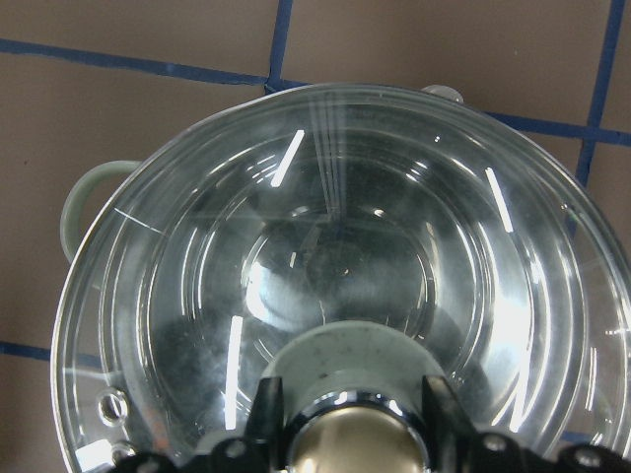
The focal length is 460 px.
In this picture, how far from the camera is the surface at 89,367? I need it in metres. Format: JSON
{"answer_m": 0.200}

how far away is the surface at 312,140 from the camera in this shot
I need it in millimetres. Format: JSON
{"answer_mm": 212}

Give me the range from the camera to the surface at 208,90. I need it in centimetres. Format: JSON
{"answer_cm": 34.6}

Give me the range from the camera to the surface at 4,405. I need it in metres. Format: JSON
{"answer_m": 0.375}

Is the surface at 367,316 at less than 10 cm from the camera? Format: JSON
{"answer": false}

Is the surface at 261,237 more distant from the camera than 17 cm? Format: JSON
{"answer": true}

